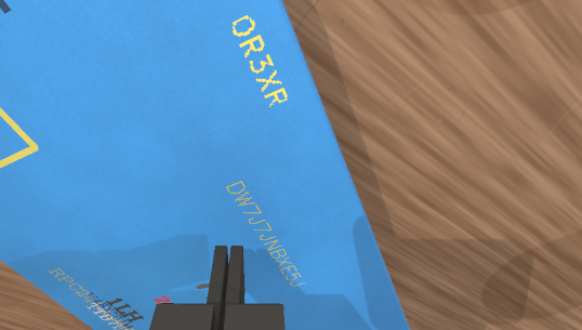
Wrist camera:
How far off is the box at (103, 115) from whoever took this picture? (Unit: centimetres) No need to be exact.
9 cm
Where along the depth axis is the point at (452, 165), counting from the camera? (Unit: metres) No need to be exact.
0.18 m
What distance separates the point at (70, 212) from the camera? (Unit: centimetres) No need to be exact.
11 cm
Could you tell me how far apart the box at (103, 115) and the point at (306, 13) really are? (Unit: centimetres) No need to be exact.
8 cm
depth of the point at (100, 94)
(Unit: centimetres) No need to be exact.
9 cm
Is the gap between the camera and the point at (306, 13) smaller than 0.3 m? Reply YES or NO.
YES
